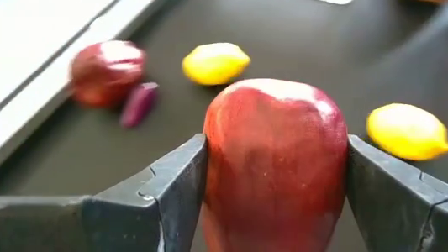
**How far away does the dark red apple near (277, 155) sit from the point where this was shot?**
~0.088 m

